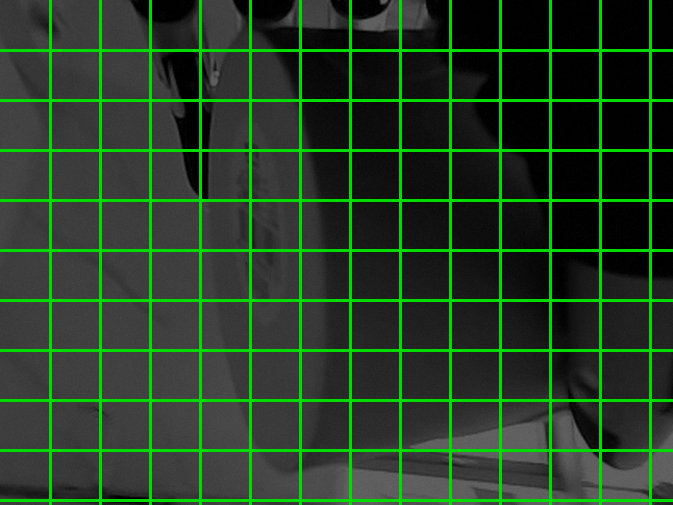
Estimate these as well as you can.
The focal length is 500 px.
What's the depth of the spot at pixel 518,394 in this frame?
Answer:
80 mm
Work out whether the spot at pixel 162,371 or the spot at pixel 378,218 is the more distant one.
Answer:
The spot at pixel 162,371
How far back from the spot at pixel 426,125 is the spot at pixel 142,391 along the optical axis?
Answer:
1477 mm
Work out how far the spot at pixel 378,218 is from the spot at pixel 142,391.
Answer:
1655 mm
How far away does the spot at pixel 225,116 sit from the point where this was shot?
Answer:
107 mm
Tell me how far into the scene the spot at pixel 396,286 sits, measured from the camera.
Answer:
70 mm
